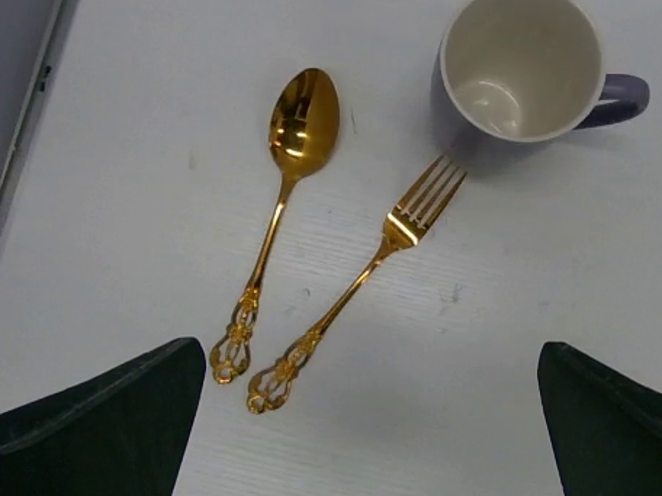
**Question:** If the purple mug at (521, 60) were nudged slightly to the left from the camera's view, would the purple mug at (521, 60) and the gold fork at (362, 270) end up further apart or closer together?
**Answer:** Closer together.

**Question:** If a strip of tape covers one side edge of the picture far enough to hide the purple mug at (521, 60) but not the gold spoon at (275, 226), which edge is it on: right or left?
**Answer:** Right.

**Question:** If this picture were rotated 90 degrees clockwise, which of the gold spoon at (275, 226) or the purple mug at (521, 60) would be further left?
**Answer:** The gold spoon.

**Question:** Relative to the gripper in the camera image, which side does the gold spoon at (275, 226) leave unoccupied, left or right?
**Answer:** Right.

